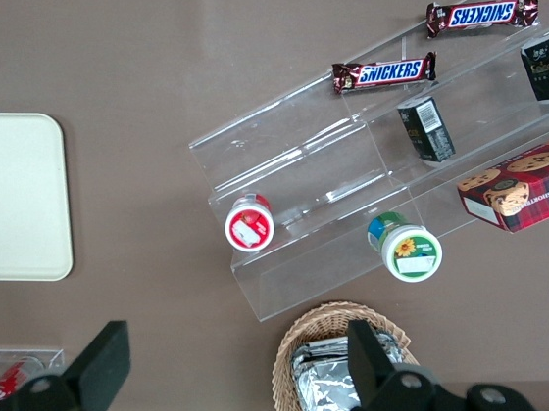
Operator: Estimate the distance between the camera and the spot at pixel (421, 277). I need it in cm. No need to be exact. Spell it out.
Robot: Thirty-six centimetres.
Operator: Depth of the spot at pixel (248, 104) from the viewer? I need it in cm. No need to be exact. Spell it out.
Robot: Fifty-five centimetres.
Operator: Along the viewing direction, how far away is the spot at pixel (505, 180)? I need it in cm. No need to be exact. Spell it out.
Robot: Thirty-seven centimetres.
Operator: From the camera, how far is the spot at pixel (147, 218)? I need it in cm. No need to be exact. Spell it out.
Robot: Fifty-nine centimetres.
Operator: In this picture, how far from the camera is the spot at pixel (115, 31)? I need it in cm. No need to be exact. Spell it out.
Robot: Fifty-three centimetres.
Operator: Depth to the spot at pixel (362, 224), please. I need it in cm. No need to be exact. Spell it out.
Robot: Fifty-seven centimetres.
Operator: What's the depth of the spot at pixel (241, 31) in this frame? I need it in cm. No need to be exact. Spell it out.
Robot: Fifty-three centimetres.
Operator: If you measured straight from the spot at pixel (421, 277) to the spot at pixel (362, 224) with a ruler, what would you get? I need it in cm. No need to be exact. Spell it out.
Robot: Twenty-one centimetres.
